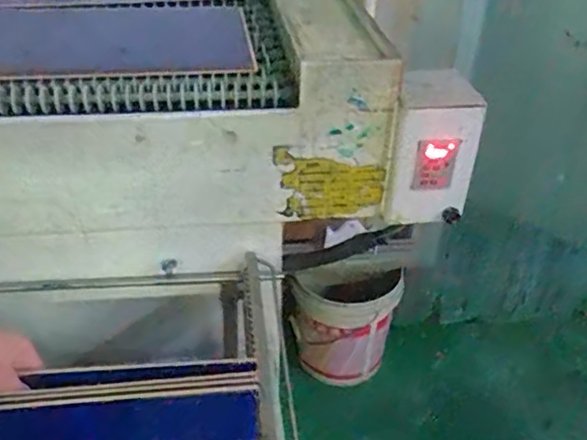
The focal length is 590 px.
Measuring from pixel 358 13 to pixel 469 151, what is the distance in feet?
1.131

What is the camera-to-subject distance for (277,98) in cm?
93.3

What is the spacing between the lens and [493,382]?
1.750 metres

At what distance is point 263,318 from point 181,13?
2.324 ft

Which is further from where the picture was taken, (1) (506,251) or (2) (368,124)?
(1) (506,251)

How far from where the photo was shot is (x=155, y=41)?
4.243 ft

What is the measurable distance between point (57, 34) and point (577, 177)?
4.465 ft

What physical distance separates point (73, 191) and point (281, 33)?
19.84 inches

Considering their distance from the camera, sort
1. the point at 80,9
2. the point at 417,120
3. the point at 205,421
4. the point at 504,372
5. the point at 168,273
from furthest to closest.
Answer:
1. the point at 504,372
2. the point at 80,9
3. the point at 168,273
4. the point at 417,120
5. the point at 205,421

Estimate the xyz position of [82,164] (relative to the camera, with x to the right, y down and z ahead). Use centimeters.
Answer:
(-30.4, -8.0, 85.8)

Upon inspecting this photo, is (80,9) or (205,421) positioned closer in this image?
(205,421)

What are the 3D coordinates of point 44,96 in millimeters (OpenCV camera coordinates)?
(-373, -185, 890)

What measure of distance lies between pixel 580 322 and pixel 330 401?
2.466 ft

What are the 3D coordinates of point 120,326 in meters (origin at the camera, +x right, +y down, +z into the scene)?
(-0.307, 0.190, 1.055)

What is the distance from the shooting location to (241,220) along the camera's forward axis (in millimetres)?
948

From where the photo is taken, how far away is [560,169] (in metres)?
1.657

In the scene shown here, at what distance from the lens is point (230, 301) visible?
1001mm

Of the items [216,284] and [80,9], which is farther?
[80,9]

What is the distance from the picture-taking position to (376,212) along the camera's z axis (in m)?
0.971

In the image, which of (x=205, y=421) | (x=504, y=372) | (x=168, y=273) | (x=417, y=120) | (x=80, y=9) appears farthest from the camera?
(x=504, y=372)

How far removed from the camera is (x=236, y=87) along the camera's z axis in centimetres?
92.9

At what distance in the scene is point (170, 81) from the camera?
946 mm

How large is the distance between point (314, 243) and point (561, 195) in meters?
0.715
